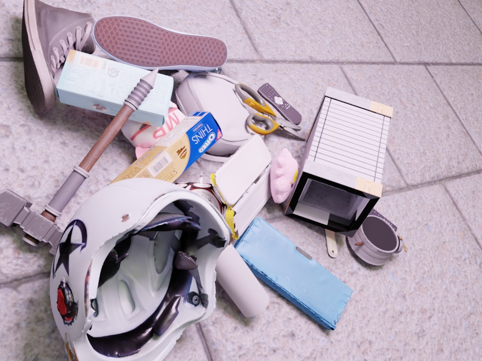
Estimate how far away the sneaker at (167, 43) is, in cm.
84.6
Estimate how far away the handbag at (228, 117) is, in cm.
94.9
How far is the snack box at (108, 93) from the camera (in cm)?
75.4
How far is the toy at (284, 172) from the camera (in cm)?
87.7
